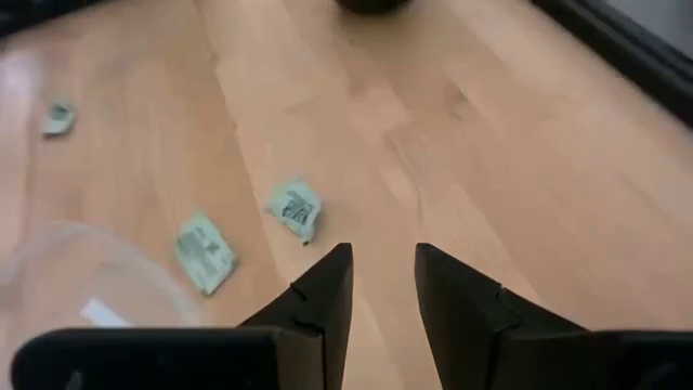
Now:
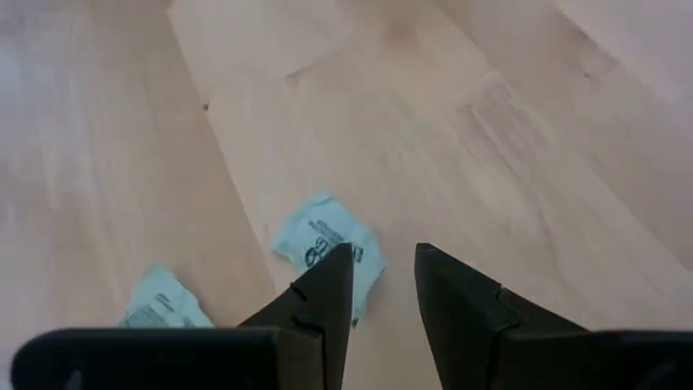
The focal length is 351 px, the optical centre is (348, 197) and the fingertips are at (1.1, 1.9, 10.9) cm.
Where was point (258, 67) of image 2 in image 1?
[269, 103]
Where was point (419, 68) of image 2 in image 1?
[364, 110]
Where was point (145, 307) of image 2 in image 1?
[189, 232]
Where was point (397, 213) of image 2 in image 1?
[340, 191]
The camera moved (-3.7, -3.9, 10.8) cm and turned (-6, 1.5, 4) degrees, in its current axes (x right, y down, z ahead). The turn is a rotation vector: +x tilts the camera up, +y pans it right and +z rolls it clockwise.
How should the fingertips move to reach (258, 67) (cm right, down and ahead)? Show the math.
Match in image 1: (269, 103)
Lens distortion: small, but the parallax is too slight for a reliable depth
Depth by eye ≈ 19.5 cm
Right of the camera = (x − centre x) × depth ÷ focal length = (258 − 348) × 19.5 ÷ 351 = -5.0 cm
Down from the camera = (y − centre y) × depth ÷ focal length = (67 − 197) × 19.5 ÷ 351 = -7.2 cm
Offset = (right, down, depth) − fingertips = (-5.0, -7.2, 19.5) − (1.1, 1.9, 10.9) = (-6.1, -9.1, 8.6) cm
Between the fingers? no
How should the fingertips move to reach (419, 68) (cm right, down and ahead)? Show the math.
Match in image 1: (364, 110)
Lens distortion: small
Corrected for the turn = (364, 110) rotated by (6, -1.5, -4) degrees = (348, 69)
Parallax in x = 348 − 419 = -71 px
Pixels from centre = 348 − 348 = 0 px
Depth = (focal length × move right − pixels from centre × move ahead) ÷ parallax = (351 × (-3.7) − 0 × 10.8) ÷ (-71) = (-1298.7 − 0) ÷ (-71) = -1298.7 ÷ (-71) = 18.3 cm
Right of the camera = (x − centre x) × depth ÷ focal length = (419 − 348) × 18.3 ÷ 351 = 3.7 cm
Down from the camera = (y − centre y) × depth ÷ focal length = (68 − 197) × 18.3 ÷ 351 = -6.7 cm
Offset = (right, down, depth) − fingertips = (3.7, -6.7, 18.3) − (1.1, 1.9, 10.9) = (2.6, -8.6, 7.4) cm
Between the fingers? no
